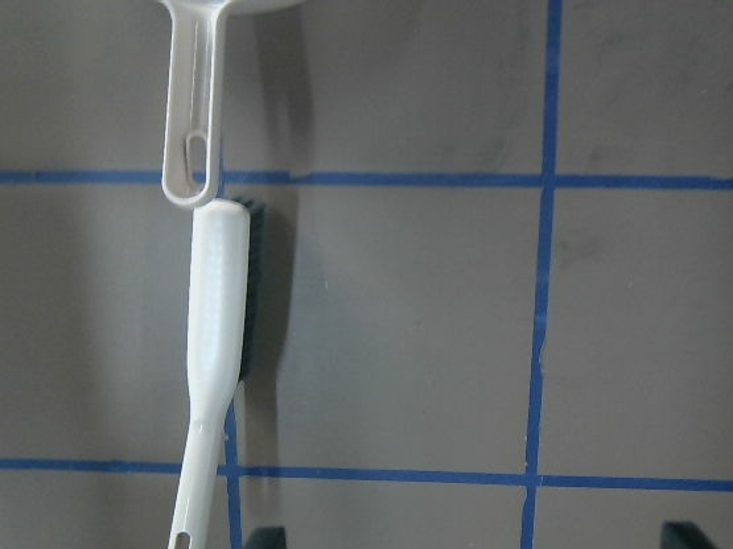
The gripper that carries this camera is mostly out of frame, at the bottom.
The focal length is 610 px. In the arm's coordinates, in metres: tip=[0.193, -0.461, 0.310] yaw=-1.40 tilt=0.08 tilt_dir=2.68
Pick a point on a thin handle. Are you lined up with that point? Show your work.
Thin handle: at (192, 128)
Spot straight below the gripper: (461, 326)
Offset right in the picture ≈ -0.171 m
Offset up in the picture ≈ 0.143 m
Picture right, in the arm's axes = (cos(yaw), sin(yaw)) = (cos(-1.40), sin(-1.40)) = (0.170, -0.985)
Picture up, in the arm's axes = (-sin(yaw), cos(yaw)) = (0.985, 0.170)
Move = offset right × picture right + offset up × picture up = -0.171 × (0.170, -0.985) + 0.143 × (0.985, 0.170) = (0.112, 0.193) m
Target = tip + move = (0.193, -0.461) + (0.112, 0.193) = (0.305, -0.268) m
Length of the move = √(0.112² + 0.193²) = 0.223 m
Lined up (within 0.02 m)? 0.223 ≥ 0.02, so no
